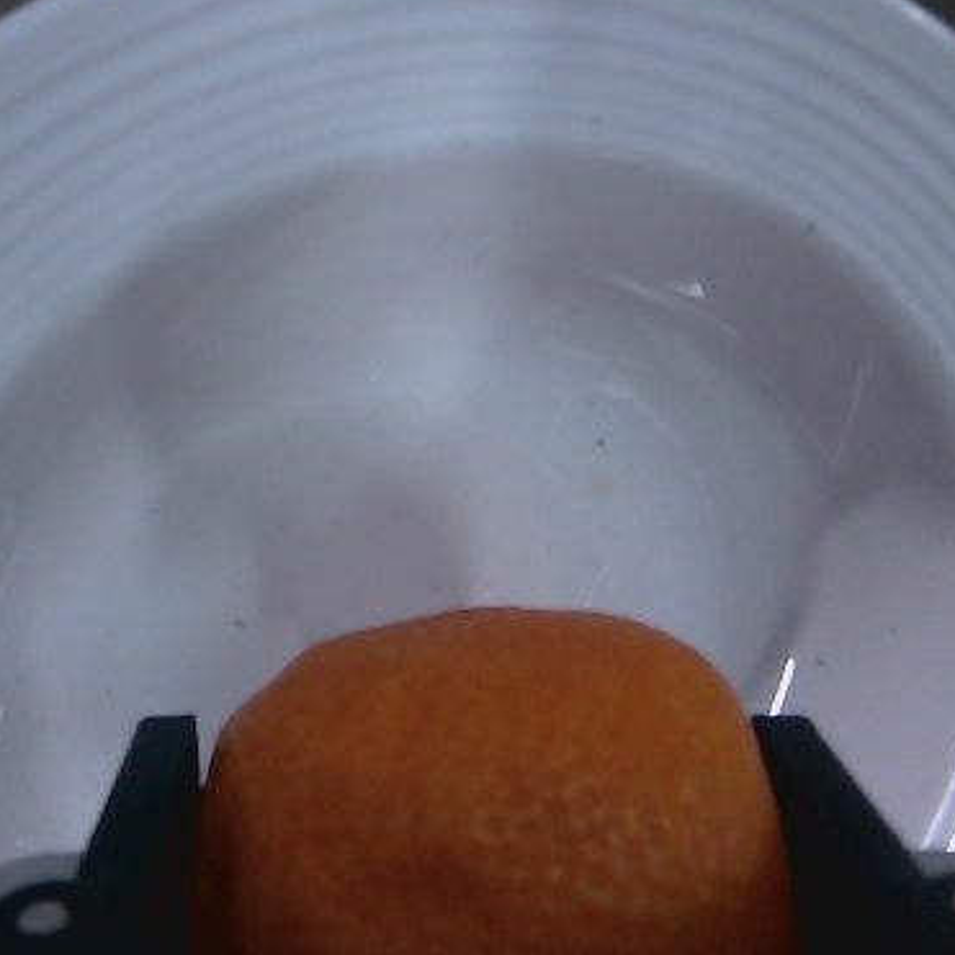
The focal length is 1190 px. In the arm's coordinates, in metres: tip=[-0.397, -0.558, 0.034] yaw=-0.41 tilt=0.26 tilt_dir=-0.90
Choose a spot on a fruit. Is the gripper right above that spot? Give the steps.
Fruit: at (482, 788)
Where the gripper would land: (409, 666)
Gap right in the picture ~ -0.008 m (measured in the arm's xy plane; from this camera angle, the point appears right of the landing spot)
Gap up in the picture ~ 0.021 m (measured in the arm's xy plane; from this camera angle, the point appears below the landing spot)
Picture right, in the arm's axes = (cos(yaw), sin(yaw)) = (cos(-0.41), sin(-0.41)) = (0.917, -0.399)
Picture up, in the arm's axes = (-sin(yaw), cos(yaw)) = (0.399, 0.917)
Move = gap right * picture right + gap up * picture up = -0.008 * (0.917, -0.399) + 0.021 * (0.399, 0.917) = (0.001, 0.022) m
Target = tip + move = (-0.397, -0.558) + (0.001, 0.022) = (-0.396, -0.536) m
Distance to move = sqrt(0.001**2 + 0.022**2) = 0.022 m
Lined up (within 0.02 m)? 0.022 >= 0.02, so no
